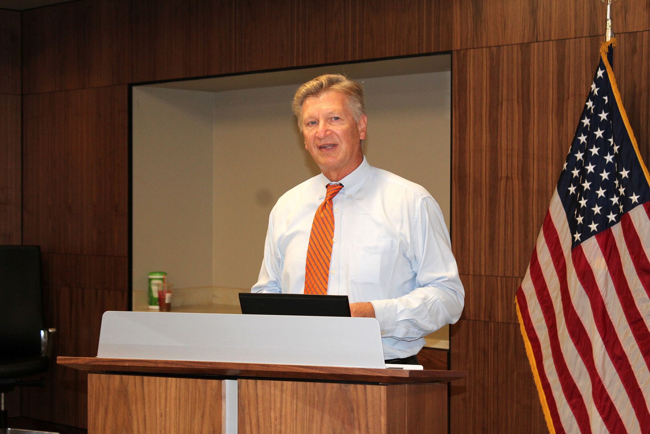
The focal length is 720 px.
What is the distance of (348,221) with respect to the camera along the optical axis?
227cm

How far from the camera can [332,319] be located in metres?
1.41

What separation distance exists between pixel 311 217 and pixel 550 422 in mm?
1415

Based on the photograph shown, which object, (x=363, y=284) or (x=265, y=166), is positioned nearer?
(x=363, y=284)

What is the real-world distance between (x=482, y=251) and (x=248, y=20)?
1920mm

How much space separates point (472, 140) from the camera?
11.4ft

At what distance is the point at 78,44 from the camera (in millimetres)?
4879

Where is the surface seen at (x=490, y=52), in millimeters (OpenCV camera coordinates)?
(788, -778, 3420)

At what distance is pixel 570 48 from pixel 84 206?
3.24 meters

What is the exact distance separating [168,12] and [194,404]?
3.48 m

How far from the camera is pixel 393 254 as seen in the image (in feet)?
7.18

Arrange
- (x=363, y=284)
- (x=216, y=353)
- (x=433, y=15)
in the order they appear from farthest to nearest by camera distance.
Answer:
(x=433, y=15) → (x=363, y=284) → (x=216, y=353)

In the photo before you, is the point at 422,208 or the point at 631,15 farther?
the point at 631,15

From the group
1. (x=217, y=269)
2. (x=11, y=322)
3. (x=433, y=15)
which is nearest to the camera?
(x=433, y=15)

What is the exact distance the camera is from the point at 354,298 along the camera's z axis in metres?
2.21

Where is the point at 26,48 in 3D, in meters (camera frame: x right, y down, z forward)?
(-2.12, -1.20, 5.12)

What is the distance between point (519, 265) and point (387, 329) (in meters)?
1.61

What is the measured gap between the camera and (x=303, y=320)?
55.9 inches

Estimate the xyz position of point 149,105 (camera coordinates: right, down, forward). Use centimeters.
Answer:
(-116, -74, 478)

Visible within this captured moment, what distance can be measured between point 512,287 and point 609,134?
0.86 meters

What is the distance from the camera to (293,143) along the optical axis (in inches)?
195

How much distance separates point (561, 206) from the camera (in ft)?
9.89

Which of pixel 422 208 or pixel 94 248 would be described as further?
pixel 94 248
